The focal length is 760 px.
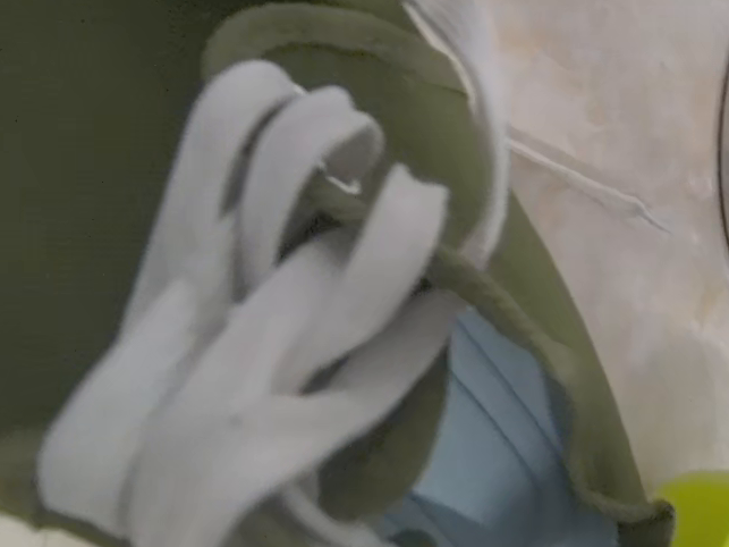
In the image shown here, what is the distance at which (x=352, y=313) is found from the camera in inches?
3.73

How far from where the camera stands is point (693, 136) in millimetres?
297

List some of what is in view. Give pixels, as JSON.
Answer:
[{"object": "pale blue insole", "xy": [491, 454]}]

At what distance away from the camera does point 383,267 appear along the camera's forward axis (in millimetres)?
95

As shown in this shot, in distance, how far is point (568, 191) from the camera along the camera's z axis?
249 mm

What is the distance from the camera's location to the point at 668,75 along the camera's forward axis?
0.280 metres

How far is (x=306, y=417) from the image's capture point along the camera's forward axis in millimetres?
89
